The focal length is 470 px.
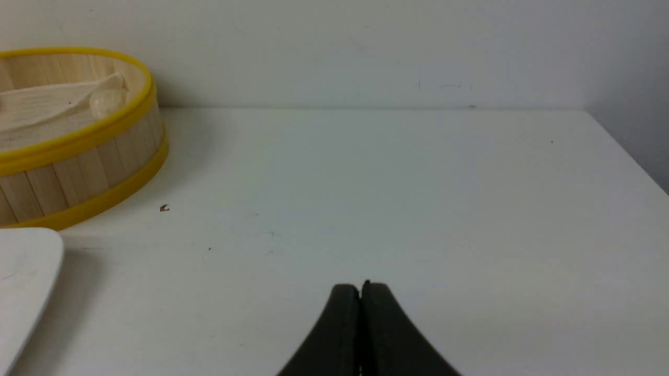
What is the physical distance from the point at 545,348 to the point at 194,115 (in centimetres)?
48.7

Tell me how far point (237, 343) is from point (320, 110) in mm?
313

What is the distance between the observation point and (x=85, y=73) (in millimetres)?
497

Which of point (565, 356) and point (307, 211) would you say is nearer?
point (565, 356)

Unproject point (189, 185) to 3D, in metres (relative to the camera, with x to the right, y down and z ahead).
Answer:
(-0.125, -0.006, 0.409)

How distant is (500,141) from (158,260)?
0.336m

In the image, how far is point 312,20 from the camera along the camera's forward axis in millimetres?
477

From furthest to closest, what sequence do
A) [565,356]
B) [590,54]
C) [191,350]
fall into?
[590,54], [191,350], [565,356]

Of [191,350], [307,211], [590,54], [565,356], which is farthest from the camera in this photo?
[590,54]

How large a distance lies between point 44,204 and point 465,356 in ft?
1.019

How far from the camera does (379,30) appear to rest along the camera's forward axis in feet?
1.583

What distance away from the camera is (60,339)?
0.278 meters

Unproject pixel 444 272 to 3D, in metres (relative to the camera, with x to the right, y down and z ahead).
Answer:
(0.075, 0.055, 0.325)

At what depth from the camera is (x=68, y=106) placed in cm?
45.7

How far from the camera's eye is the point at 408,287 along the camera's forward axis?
0.314m

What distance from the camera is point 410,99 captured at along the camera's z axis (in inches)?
20.84

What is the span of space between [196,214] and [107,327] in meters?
0.114

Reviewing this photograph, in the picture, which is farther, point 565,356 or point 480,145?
point 480,145

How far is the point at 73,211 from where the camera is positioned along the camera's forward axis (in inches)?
14.34

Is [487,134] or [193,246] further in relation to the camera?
[487,134]

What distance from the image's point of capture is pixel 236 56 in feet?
1.651

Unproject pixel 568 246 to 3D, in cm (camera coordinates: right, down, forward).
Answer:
(17.2, 4.0, 34.9)

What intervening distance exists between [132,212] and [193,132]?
5.36 inches
